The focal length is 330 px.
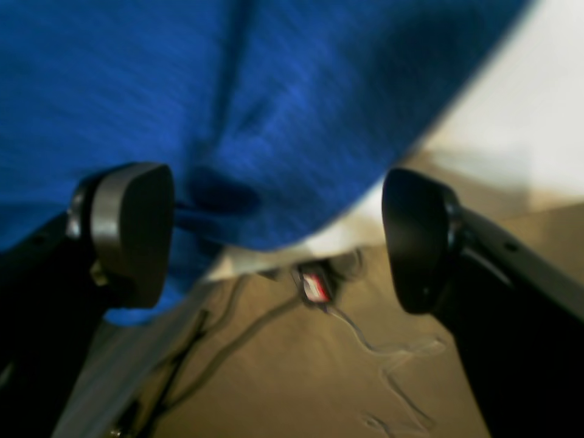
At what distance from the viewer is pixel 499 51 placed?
110 millimetres

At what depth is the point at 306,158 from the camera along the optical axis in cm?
13.0

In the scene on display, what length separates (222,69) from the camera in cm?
12.8

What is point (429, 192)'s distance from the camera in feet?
0.252

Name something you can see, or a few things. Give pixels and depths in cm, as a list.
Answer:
- t-shirt (67, 92): 14.9 cm

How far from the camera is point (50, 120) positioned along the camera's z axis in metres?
0.158

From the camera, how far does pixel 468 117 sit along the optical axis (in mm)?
120

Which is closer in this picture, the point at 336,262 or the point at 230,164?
the point at 230,164

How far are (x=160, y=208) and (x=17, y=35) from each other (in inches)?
5.05

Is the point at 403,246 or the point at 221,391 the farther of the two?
the point at 221,391

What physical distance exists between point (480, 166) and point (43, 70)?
0.191 meters

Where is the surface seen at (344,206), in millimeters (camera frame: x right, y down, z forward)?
(21, -5, 138)

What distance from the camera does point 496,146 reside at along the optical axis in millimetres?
122

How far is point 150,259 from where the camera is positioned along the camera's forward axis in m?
0.085

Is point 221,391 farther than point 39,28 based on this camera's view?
Yes

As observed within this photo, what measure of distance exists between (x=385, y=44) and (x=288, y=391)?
4.329 ft

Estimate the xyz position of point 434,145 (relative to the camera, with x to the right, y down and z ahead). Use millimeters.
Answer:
(52, -27, 126)

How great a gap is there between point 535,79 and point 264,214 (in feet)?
0.348
